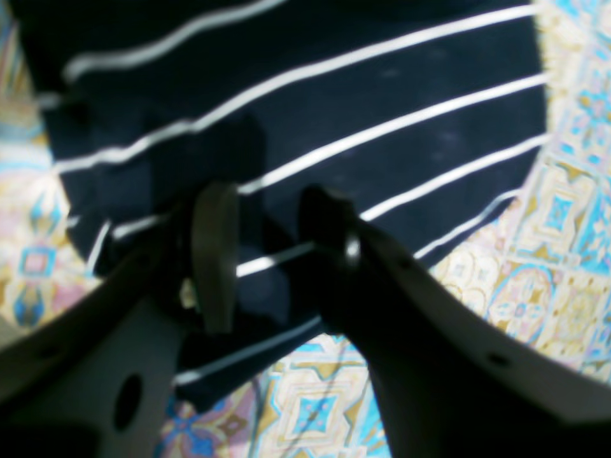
Input: What's the camera depth reading for the spot at (245, 44)?
Output: 15.8 cm
Input: Compare the spot at (109, 383) with the spot at (77, 51): which one is closer to the camera?
Output: the spot at (109, 383)
Input: Does the spot at (306, 394) sit beyond the 10 cm mark from the camera?
Output: yes
